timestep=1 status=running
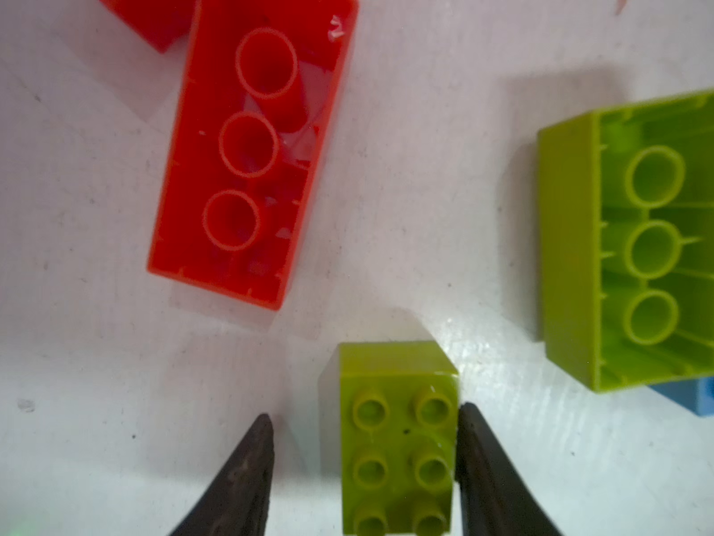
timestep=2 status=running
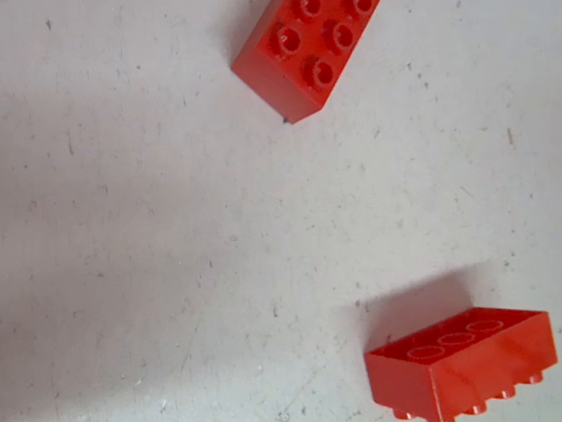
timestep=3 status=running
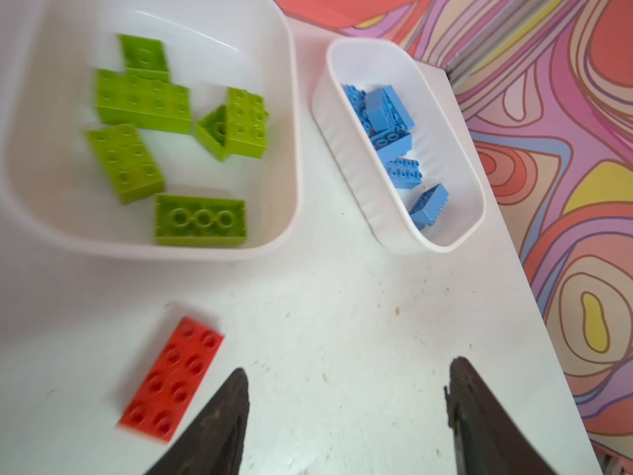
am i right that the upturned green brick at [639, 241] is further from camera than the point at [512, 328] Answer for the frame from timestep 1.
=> No.
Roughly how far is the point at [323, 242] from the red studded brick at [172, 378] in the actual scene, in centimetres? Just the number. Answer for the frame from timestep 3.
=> 16.4
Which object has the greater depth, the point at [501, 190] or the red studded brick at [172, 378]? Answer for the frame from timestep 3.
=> point at [501, 190]
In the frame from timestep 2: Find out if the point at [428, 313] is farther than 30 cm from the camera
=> No.
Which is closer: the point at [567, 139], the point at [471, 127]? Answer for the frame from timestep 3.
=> point at [567, 139]
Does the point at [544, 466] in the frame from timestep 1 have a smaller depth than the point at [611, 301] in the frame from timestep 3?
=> Yes.
